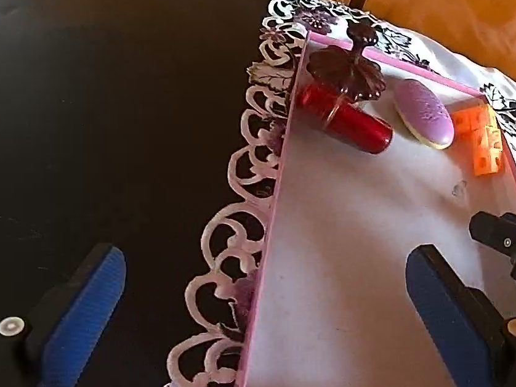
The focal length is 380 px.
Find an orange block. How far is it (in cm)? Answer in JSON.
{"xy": [487, 142], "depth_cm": 27.1}
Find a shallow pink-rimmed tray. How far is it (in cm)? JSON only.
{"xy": [340, 365], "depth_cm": 15.9}
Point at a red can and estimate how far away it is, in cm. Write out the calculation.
Position in the image: (344, 122)
Edge pixels: (300, 93), (388, 146)
Span in pixels = √((388 - 300)² + (146 - 93)²) = 103 px
True span ≈ 7.3 cm
Distance from the camera = focal length × true span / span in pixels = 380 × 7.3 / 103 = 26.9 cm
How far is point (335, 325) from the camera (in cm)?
17.4
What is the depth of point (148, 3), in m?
0.367
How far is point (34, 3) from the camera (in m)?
0.332
